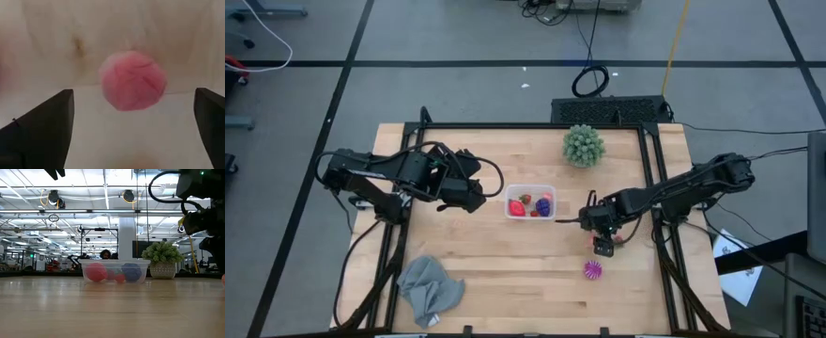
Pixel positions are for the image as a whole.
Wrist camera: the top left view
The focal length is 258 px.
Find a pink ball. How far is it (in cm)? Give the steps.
Location: (131, 80)
Edges: (101, 85), (165, 76)
Span in pixels = √((165 - 101)² + (85 - 76)²) = 65 px
True span ≈ 2.9 cm
Depth = focal length × true span / span in pixels = 258 × 2.9 / 65 = 11.5 cm
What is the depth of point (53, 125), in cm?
7.7
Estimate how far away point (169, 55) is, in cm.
12.7
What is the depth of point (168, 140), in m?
0.14
